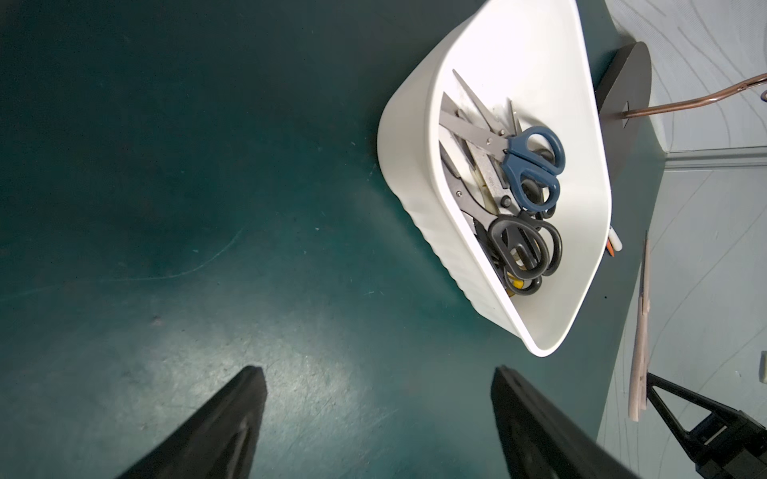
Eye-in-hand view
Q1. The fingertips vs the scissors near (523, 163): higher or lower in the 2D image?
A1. lower

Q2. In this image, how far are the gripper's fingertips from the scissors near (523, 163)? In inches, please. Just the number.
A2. 7.4

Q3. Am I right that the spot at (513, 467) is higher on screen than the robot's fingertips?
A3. no

